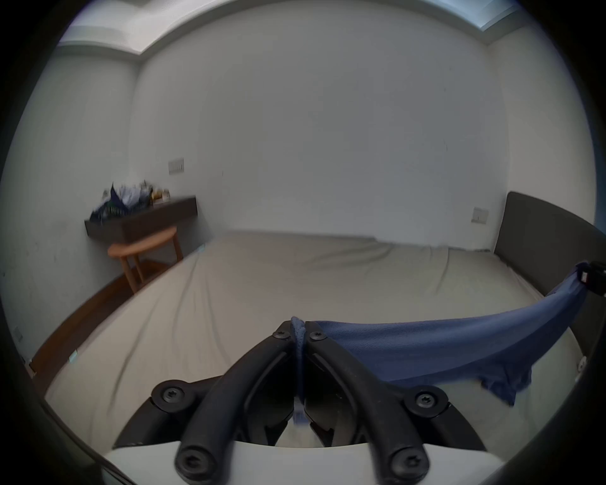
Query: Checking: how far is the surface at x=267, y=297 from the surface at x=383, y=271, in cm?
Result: 48.0cm.
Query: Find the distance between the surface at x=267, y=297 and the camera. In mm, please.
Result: 551mm.
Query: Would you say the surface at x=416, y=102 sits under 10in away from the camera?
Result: No.
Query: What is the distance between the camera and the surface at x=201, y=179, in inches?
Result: 41.7in.
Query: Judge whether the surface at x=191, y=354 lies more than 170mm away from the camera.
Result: Yes.
